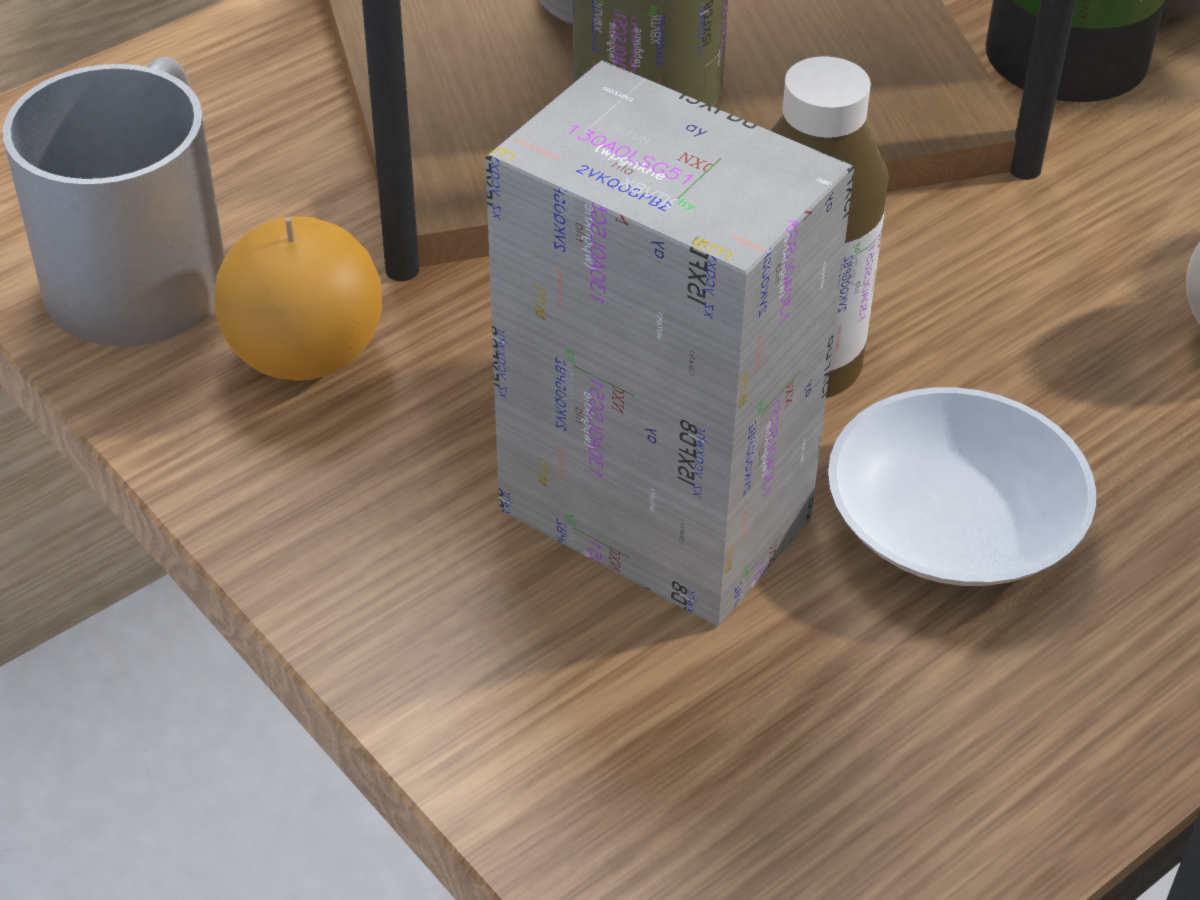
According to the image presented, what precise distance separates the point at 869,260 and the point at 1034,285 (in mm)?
119

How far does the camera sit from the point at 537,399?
0.710 meters

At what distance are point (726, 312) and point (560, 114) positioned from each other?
0.298 ft

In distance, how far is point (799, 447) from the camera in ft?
2.357

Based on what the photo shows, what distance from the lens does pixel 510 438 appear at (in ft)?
2.407

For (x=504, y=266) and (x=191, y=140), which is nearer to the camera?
(x=504, y=266)

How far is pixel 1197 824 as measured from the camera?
1.065 ft

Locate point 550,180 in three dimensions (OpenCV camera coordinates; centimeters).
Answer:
(-1.5, -8.3, 63.9)

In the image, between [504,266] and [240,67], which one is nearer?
[504,266]

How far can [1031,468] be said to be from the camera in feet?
2.535

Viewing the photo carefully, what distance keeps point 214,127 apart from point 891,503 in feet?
1.187

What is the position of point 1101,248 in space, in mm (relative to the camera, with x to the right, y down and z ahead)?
(211, -85, 873)

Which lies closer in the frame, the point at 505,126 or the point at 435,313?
the point at 435,313

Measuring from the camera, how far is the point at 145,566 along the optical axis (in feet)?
5.646

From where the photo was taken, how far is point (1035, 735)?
2.290 ft

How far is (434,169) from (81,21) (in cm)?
58.0

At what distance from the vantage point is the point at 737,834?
670 millimetres
